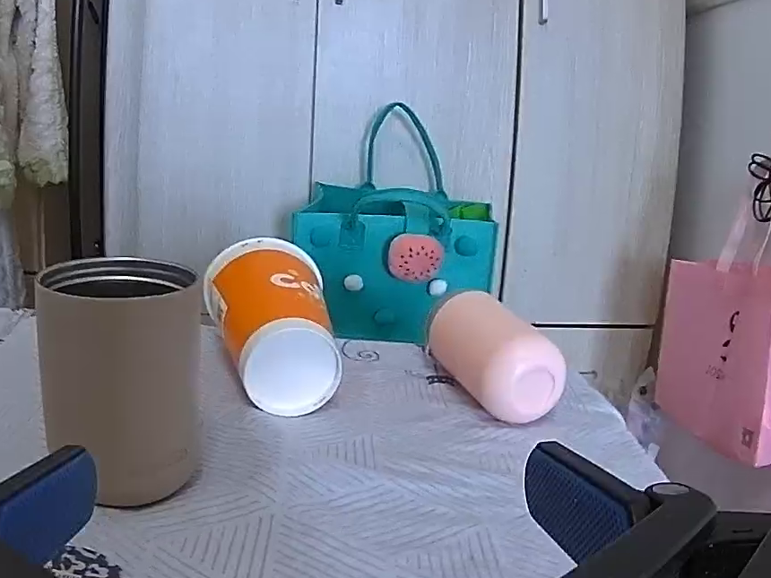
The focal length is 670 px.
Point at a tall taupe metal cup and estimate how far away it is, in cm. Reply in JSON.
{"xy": [118, 323], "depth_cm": 26.2}
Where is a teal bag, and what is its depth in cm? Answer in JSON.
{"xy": [392, 251], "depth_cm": 92.4}
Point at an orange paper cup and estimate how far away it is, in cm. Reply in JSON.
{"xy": [263, 287], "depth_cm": 42.8}
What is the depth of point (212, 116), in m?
1.071
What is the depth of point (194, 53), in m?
1.041
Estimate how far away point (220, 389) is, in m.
0.425
